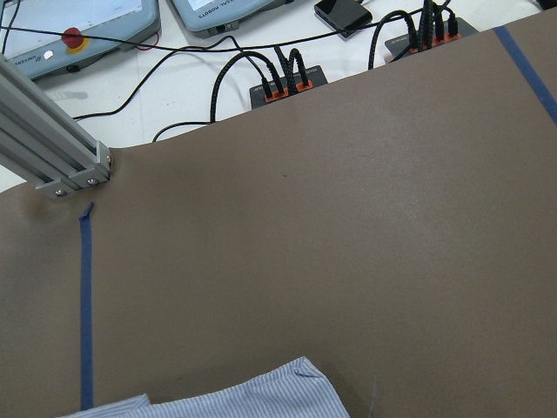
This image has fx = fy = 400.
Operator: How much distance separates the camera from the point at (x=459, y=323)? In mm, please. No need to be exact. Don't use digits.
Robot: Two hundred sixty-three millimetres.
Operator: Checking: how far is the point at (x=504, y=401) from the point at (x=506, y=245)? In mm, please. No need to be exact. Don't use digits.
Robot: One hundred millimetres.
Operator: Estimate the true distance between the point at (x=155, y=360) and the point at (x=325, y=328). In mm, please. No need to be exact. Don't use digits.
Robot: One hundred twenty-eight millimetres.
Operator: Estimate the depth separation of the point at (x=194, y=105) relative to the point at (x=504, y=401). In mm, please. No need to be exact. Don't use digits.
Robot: Two hundred ninety-nine millimetres.
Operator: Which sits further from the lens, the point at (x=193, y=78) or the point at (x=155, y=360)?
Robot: The point at (x=193, y=78).
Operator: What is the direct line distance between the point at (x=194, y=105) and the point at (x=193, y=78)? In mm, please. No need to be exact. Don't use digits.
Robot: Forty-eight millimetres.
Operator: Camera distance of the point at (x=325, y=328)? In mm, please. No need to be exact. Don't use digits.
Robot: Two hundred eighty millimetres.
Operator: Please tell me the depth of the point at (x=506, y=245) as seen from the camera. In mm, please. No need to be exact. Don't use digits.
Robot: Two hundred seventy-seven millimetres.
